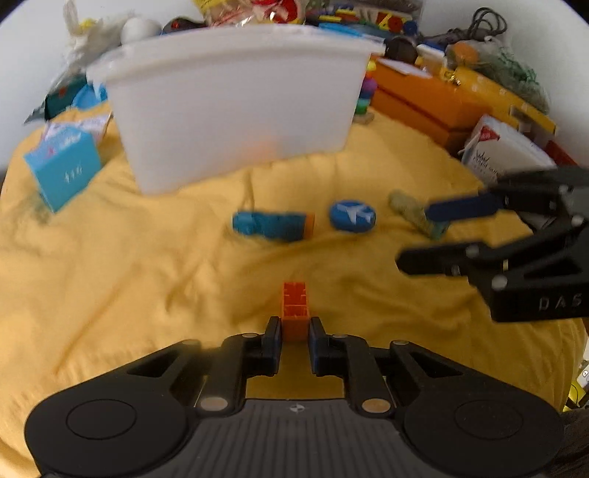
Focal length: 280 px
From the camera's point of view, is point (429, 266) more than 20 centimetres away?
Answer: no
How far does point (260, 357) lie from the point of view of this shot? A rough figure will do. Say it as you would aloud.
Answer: ten centimetres
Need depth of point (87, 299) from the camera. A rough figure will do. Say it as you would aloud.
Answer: fifteen centimetres
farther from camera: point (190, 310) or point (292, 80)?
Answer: point (292, 80)
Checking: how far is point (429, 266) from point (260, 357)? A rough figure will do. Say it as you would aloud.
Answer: ten centimetres
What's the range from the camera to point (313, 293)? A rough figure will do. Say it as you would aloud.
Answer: eighteen centimetres
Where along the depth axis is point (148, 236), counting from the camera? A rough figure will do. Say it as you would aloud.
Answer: nineteen centimetres
